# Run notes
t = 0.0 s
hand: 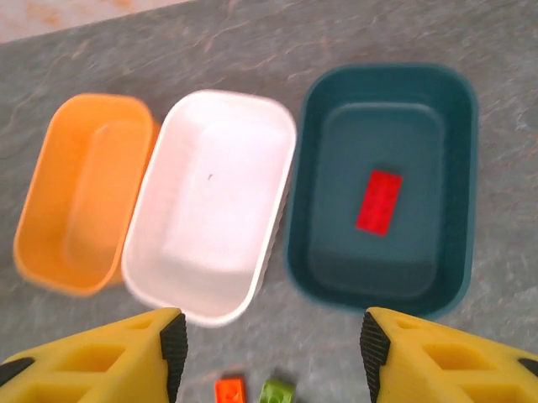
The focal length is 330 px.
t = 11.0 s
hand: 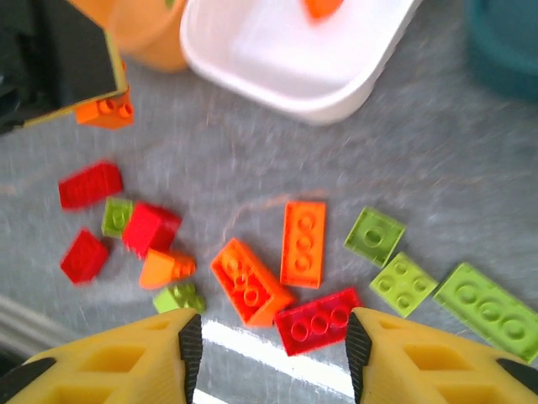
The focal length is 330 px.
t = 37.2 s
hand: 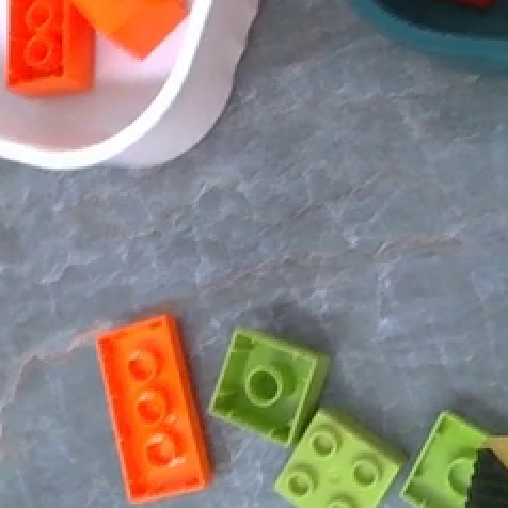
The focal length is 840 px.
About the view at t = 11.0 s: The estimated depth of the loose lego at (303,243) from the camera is 261 mm.
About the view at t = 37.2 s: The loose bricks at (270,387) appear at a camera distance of 295 mm.
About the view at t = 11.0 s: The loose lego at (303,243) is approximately 34 mm in width.
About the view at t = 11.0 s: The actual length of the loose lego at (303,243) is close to 66 mm.
